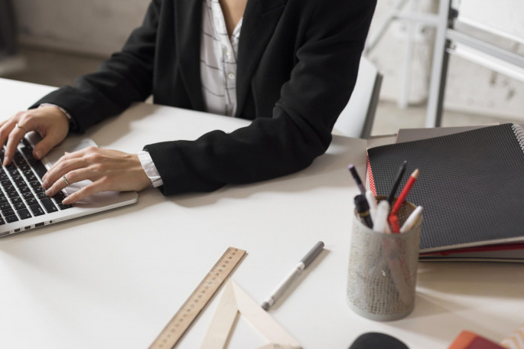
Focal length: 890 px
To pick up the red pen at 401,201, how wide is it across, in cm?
I'd estimate 0.9 centimetres.

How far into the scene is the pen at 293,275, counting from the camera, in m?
I'd say 1.115 metres.

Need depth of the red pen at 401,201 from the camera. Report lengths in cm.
Estimated at 104.7 centimetres.

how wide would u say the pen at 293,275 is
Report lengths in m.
That'd be about 0.010 metres.

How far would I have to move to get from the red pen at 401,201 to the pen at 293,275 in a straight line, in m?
approx 0.170 metres

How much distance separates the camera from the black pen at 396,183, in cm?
101.6 centimetres, roughly.

